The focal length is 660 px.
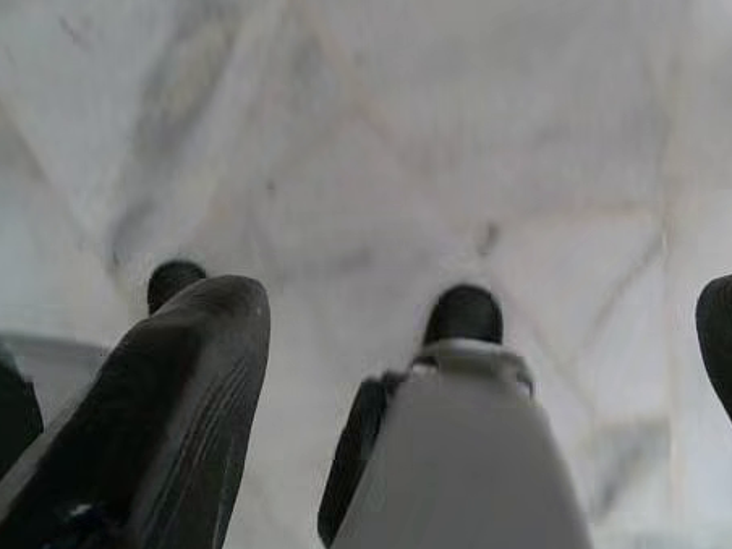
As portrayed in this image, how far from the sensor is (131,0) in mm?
660

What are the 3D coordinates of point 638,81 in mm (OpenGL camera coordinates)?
(251, 178, -596)

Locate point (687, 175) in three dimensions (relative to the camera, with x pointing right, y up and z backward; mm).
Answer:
(292, 90, -588)

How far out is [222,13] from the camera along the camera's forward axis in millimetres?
647

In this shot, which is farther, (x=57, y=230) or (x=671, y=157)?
(x=57, y=230)

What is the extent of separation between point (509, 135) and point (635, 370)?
0.806ft

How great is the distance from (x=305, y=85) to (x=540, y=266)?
284 millimetres

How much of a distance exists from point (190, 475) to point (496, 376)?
224 mm

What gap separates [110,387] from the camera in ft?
0.219

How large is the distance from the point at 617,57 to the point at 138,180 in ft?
1.575

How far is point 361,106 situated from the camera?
629 mm

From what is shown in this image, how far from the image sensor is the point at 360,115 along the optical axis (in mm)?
630

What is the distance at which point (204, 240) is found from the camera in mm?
660

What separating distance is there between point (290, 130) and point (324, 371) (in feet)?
0.776

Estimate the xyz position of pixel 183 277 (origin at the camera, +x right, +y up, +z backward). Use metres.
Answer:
(-0.178, -0.002, -0.645)

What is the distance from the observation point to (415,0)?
61.9 centimetres

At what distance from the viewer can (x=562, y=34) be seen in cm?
60.5

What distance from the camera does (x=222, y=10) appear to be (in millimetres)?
647

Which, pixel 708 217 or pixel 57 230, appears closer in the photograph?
pixel 708 217

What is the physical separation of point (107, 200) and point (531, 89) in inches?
17.09

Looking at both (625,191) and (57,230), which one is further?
(57,230)
